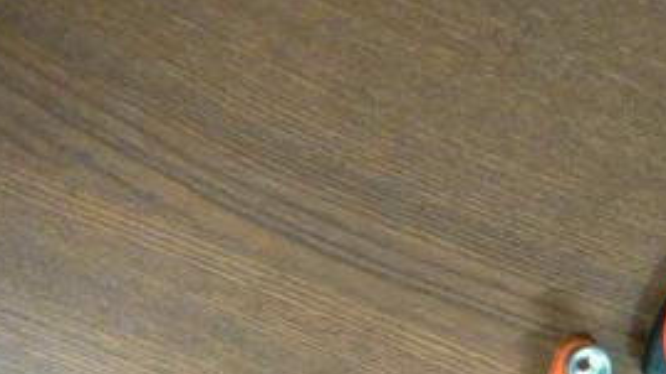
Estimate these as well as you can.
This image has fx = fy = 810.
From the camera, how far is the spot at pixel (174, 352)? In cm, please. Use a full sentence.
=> The estimated depth of the spot at pixel (174, 352) from the camera is 32.0 cm.
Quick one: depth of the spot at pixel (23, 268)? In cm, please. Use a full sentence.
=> The camera is separated from the spot at pixel (23, 268) by 33.0 cm.
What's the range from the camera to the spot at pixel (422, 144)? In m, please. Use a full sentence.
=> Along the camera's viewing axis, the spot at pixel (422, 144) is 0.315 m out.
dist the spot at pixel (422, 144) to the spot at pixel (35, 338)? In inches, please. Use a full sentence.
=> The actual distance between the spot at pixel (422, 144) and the spot at pixel (35, 338) is close to 6.5 in.
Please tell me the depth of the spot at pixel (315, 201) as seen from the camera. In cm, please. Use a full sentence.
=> The estimated depth of the spot at pixel (315, 201) from the camera is 31.8 cm.
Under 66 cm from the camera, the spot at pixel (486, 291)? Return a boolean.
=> True
